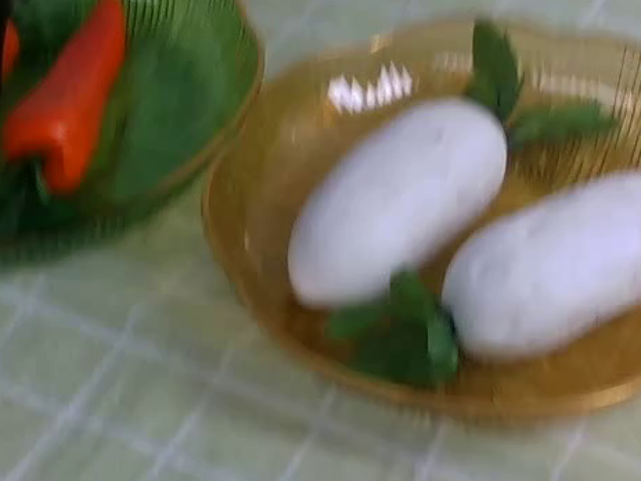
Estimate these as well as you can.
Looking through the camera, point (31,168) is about 23in away.
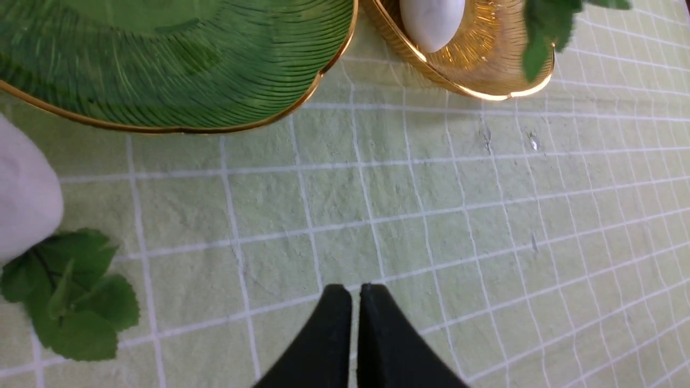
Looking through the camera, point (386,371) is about 3in away.
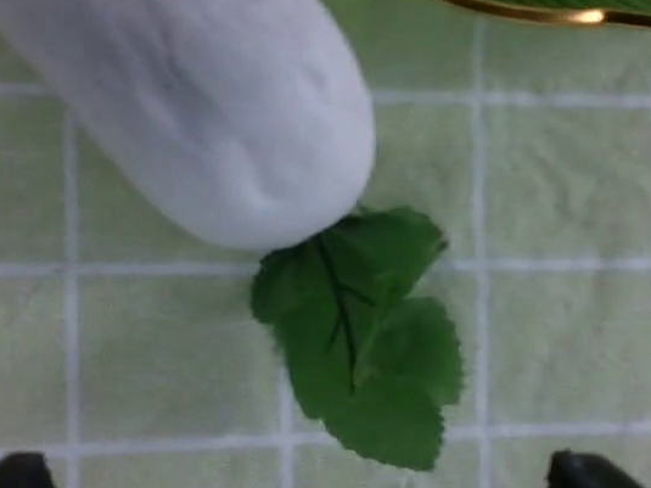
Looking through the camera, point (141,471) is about 10in away.
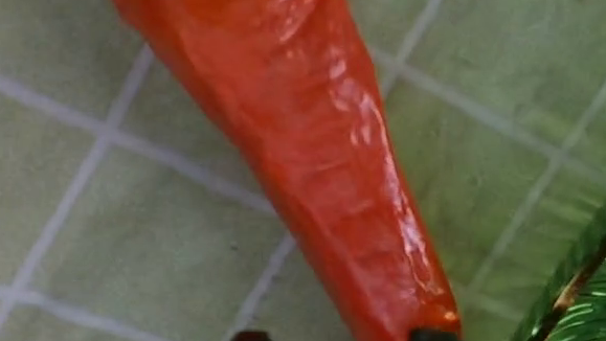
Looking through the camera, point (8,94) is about 7in away.
